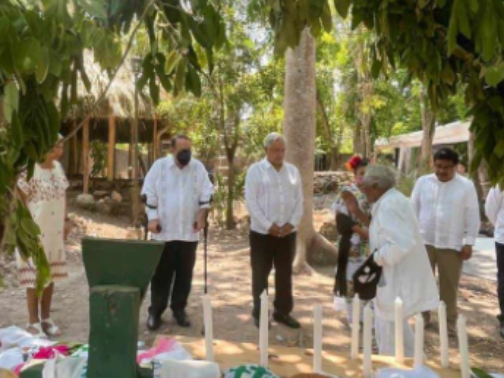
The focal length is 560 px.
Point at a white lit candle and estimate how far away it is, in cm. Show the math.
Location: (264, 330)
Edge pixels: (262, 367), (264, 292)
Size in the image = √((264 − 262)² + (367 − 292)²) = 75 px
Real size ≈ 16.6 cm
Depth = focal length × real size ÷ size in the image = 560 × 16.6 ÷ 75 = 123.9 cm
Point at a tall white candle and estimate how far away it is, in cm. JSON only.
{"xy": [368, 340], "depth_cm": 118.7}
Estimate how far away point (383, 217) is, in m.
1.71
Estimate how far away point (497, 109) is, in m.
0.95
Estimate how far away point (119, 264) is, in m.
0.57
